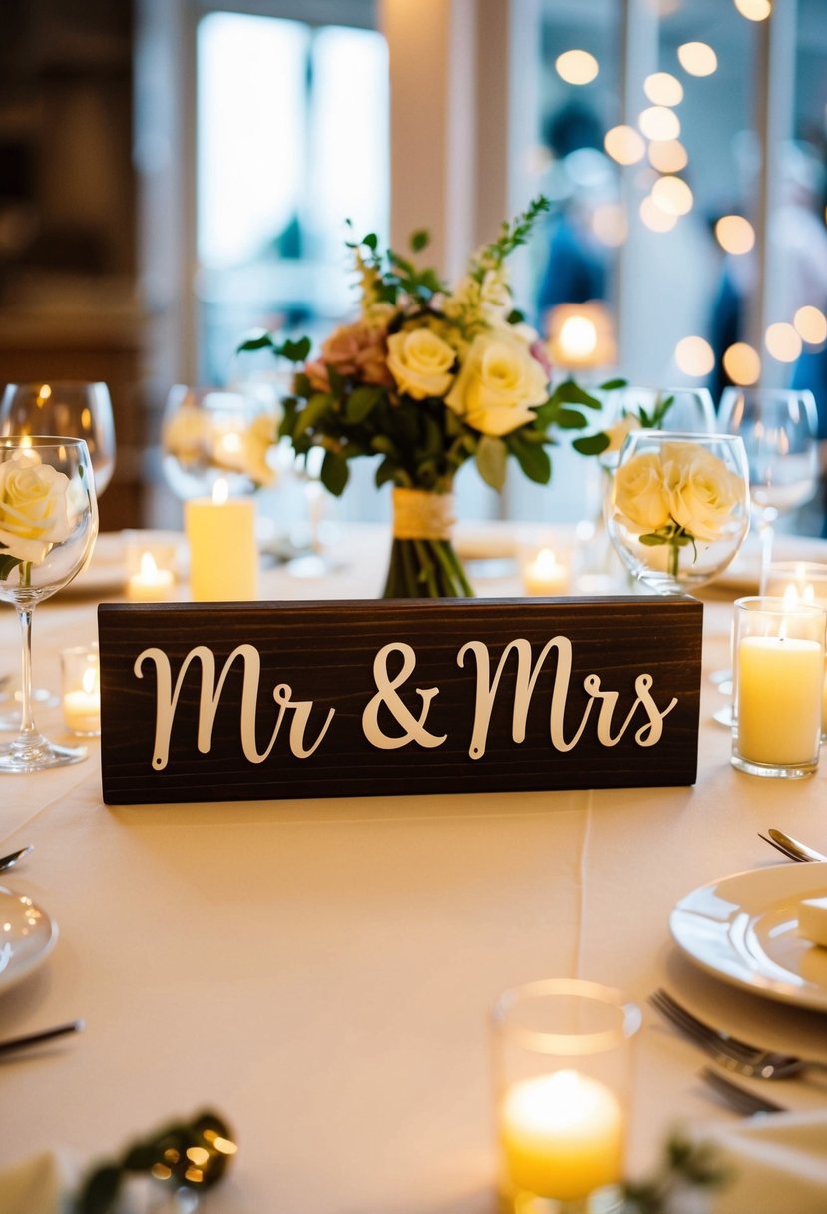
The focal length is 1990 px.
[INFO] the flower bouquet at (429, 397) width across: 26 cm
[INFO] estimated 3D distance, the wine glass at (775, 453) to the flower bouquet at (429, 397): 33 cm
[INFO] object length the glass candle holder at (776, 685): 11 cm
[INFO] width (the glass candle holder at (776, 685)): 5 cm
[INFO] closer to camera (the wooden sign at (399, 695) vs the silver fork at (738, 1095)): the silver fork
